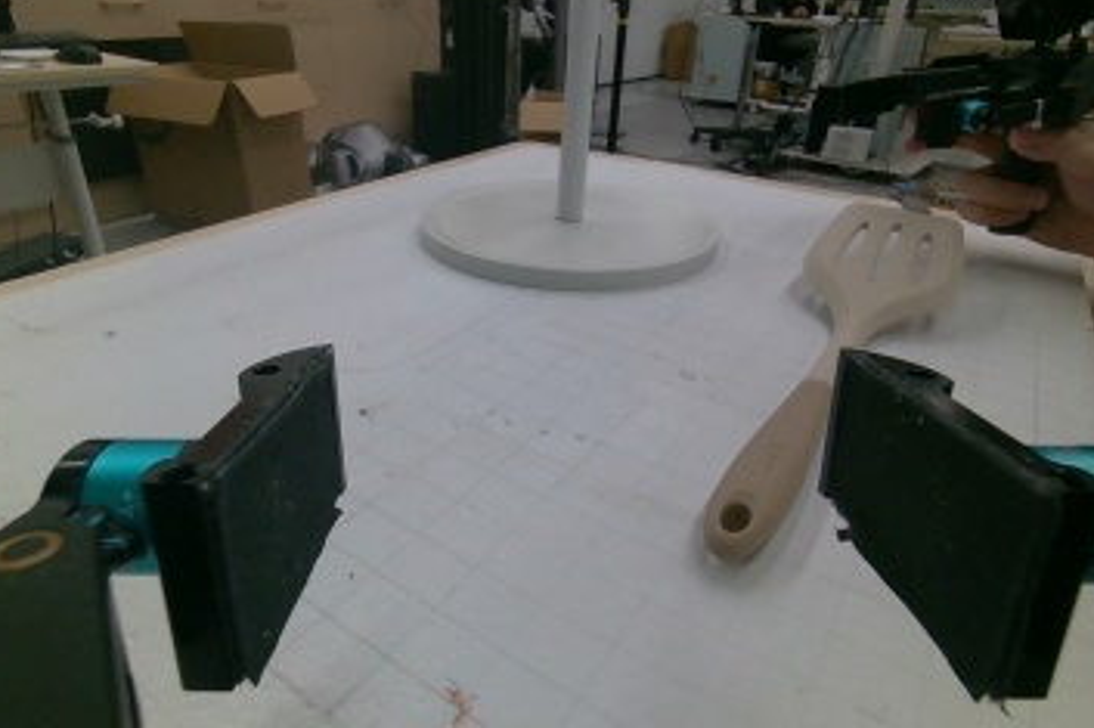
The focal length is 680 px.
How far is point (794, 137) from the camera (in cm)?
339.3
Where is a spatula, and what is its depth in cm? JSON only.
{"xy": [884, 258], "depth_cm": 37.9}
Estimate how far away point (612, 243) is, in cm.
43.6
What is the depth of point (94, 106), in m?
2.18
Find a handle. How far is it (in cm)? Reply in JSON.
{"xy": [748, 506], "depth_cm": 20.9}
